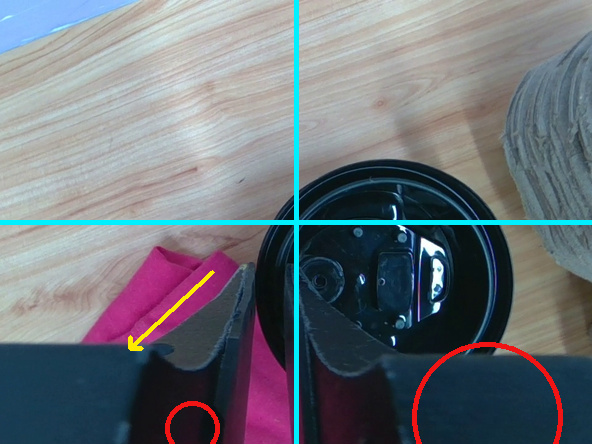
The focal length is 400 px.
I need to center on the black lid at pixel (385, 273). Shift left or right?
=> Right
